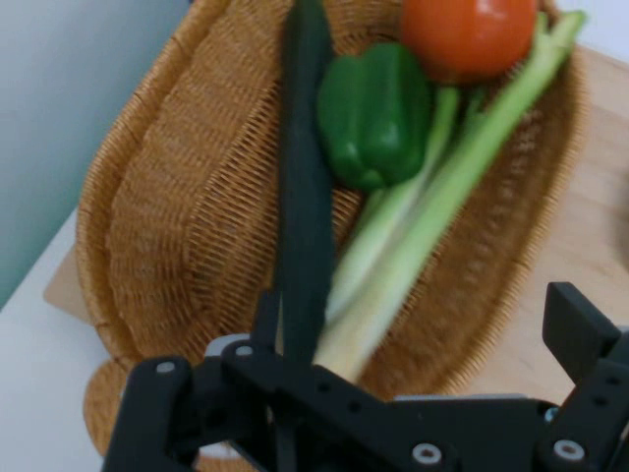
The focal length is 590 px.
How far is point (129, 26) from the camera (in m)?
0.637
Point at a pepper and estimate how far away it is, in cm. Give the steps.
Pixel: (374, 113)
Edge pixels: (359, 56), (395, 183)
Size in pixels = √((395 − 359)² + (183 − 56)²) = 132 px
Physical size ≈ 8.4 cm
Distance = focal length × physical size ÷ size in pixels = 590 × 8.4 ÷ 132 = 37.5 cm
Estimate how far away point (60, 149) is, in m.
0.604
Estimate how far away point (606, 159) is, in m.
0.437
